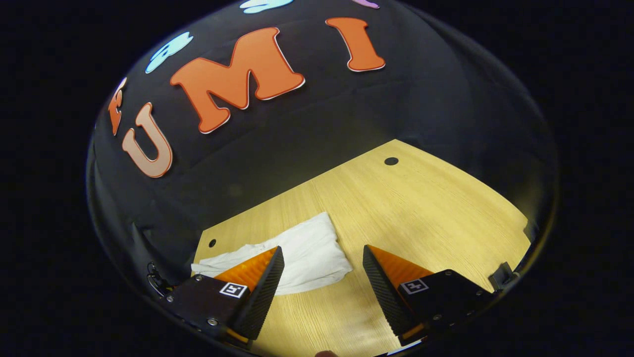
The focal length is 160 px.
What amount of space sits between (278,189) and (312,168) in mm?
166

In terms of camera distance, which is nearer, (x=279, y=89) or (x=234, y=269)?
(x=234, y=269)

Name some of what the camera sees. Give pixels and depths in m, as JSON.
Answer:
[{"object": "trousers", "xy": [302, 252], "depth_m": 0.339}]

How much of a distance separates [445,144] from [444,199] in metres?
0.37

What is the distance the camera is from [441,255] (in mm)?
222

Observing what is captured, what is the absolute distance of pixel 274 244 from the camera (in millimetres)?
401

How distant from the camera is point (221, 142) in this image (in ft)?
1.37

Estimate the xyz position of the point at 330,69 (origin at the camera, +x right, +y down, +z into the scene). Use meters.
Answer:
(0.037, -0.389, 0.362)

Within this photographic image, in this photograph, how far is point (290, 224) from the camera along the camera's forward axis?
483 millimetres

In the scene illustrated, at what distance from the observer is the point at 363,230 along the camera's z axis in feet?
1.20

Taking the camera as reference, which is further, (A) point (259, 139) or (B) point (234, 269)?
(A) point (259, 139)

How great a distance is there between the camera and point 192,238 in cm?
59.6

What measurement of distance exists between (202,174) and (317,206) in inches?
16.97

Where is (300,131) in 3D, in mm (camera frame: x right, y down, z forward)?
(-55, -186, 484)

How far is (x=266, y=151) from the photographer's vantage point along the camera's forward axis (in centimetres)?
49.4

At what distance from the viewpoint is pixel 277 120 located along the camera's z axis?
0.44 metres

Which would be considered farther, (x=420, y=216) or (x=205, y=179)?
(x=205, y=179)

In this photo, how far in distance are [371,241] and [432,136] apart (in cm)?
56.7
